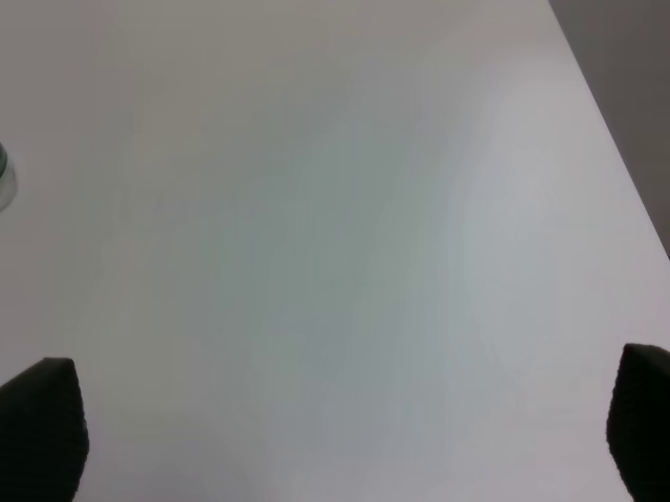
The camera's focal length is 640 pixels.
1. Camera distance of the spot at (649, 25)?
The spot at (649, 25) sits about 78 cm away.
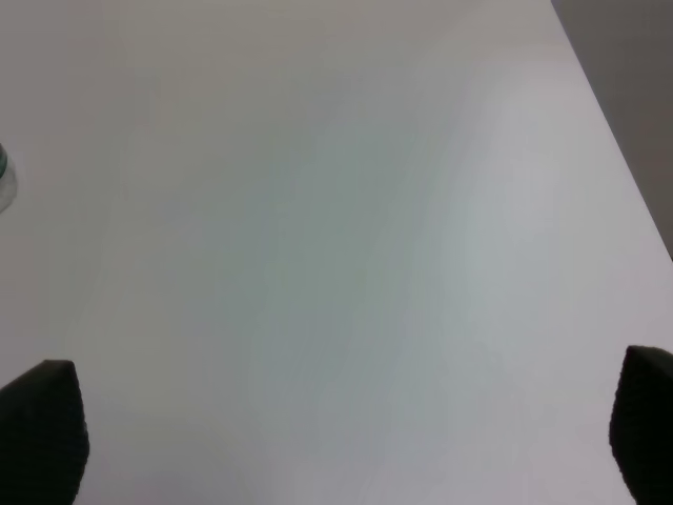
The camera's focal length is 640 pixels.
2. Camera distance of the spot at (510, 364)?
The spot at (510, 364) sits about 39 cm away.
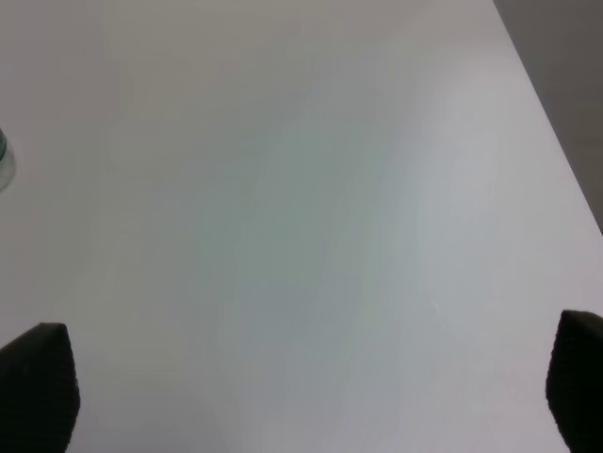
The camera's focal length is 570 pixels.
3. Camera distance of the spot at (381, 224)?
The spot at (381, 224) sits about 44 cm away.
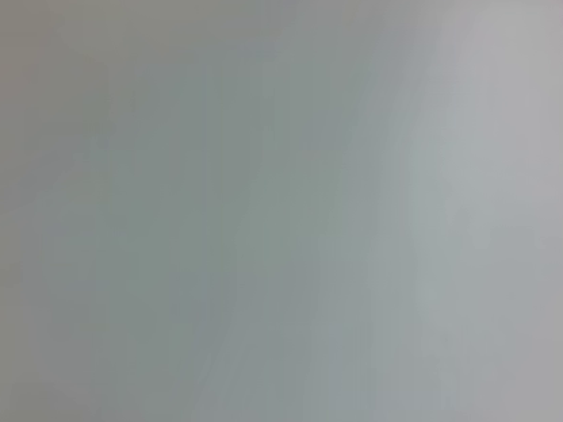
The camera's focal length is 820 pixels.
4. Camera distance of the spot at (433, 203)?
The spot at (433, 203) sits about 45 cm away.
